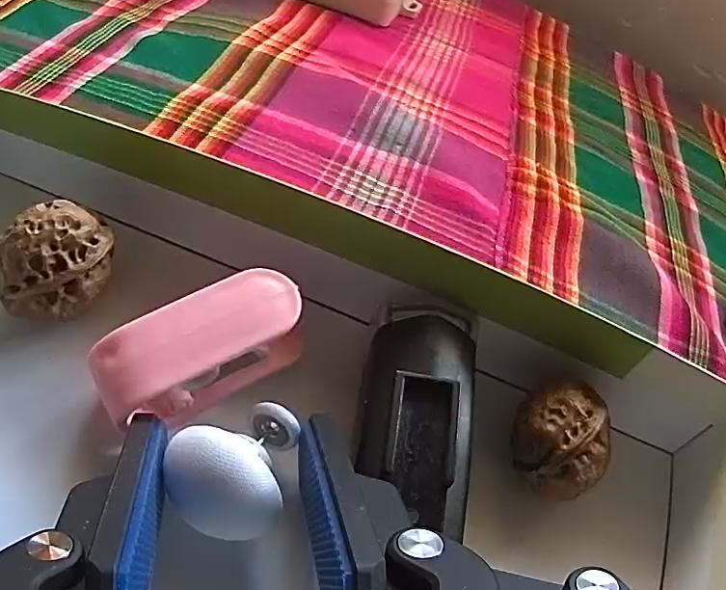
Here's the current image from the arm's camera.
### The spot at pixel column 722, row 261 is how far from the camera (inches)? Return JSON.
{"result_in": 9.7}

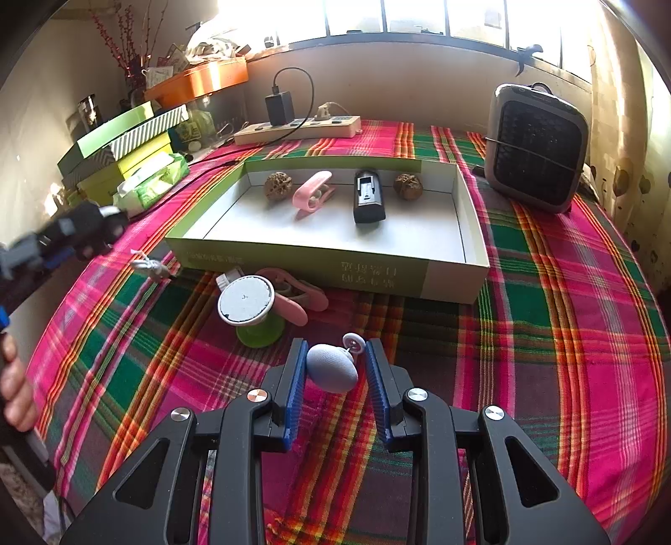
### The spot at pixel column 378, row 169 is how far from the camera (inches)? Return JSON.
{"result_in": 9.6}

